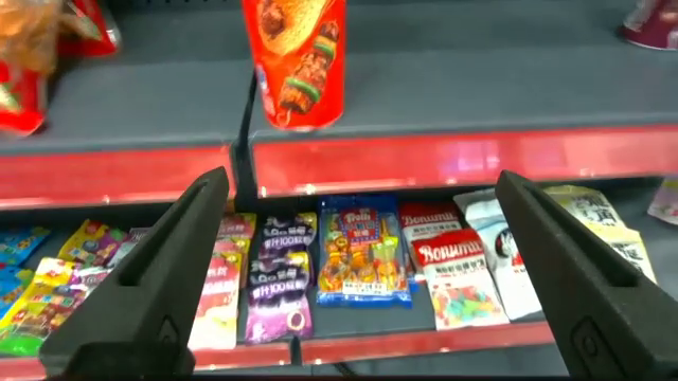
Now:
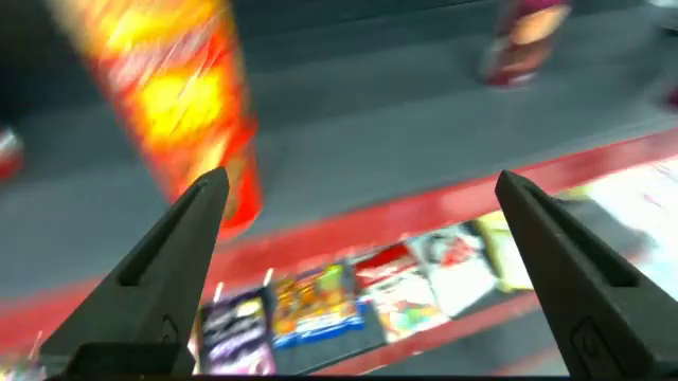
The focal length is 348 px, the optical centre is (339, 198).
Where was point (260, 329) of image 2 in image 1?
[303, 282]
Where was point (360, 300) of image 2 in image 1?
[413, 278]
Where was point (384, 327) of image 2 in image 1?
[435, 311]
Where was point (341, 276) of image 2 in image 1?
[397, 249]
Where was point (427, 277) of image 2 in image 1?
[493, 271]
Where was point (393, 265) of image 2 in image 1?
[457, 248]
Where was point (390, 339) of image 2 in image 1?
[438, 325]
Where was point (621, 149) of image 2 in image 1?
out of view
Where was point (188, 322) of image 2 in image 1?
on the gripper
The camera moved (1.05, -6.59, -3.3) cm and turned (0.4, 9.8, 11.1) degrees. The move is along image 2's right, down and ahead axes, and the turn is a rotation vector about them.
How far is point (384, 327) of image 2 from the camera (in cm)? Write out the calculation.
Match in image 1: (435, 311)
Lens distortion: small
Without the rotation = (435, 311) rotated by (-0.4, -9.8, -11.1) degrees = (393, 295)
Shift in y = 295 - 327 = -32 px
Pixels from centre = 295 - 198 = 97 px
Depth = (focal length · move down - pixels from centre · move ahead) / shift = (348 · (-6.59) - 97 · (-3.3)) / (-32) = (-2293.32 - (-320.1)) / (-32) = -1973.22 / (-32) = 61.7 cm
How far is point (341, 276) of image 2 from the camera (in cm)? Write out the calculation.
Match in image 1: (397, 249)
Lens distortion: small
Without the rotation = (397, 249) rotated by (-0.4, -9.8, -11.1) degrees = (346, 244)
Shift in y = 244 - 276 = -32 px
Pixels from centre = 244 - 198 = 46 px
Depth = (focal length · move down - pixels from centre · move ahead) / shift = (348 · (-6.59) - 46 · (-3.3)) / (-32) = (-2293.32 - (-151.8)) / (-32) = -2141.52 / (-32) = 66.9 cm
